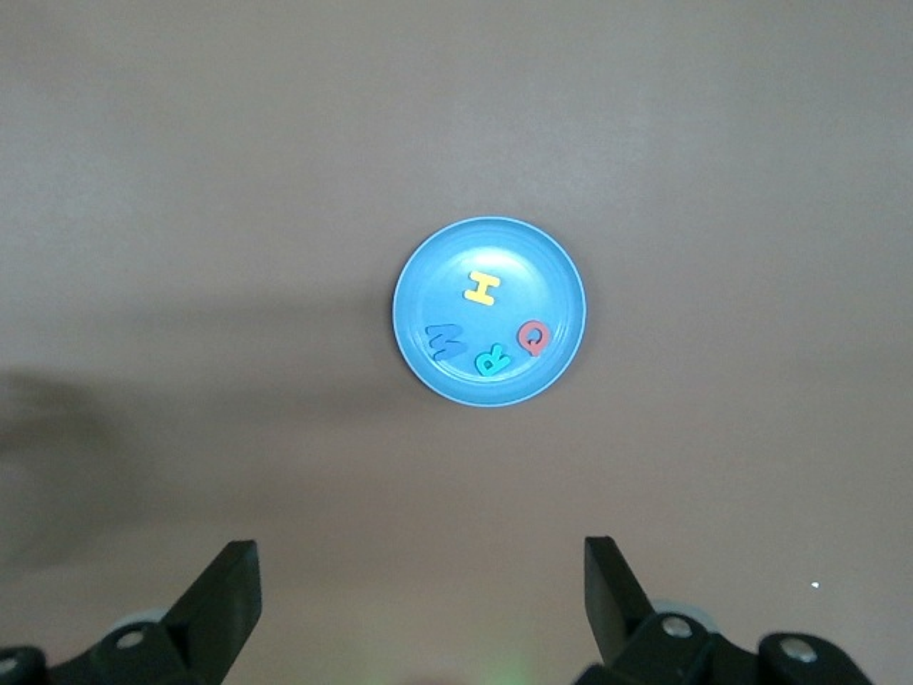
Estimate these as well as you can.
<question>Tell me how wide the blue plate seen at column 490, row 300 is. Answer in cm. Round it. Number only.</question>
<answer>20</answer>
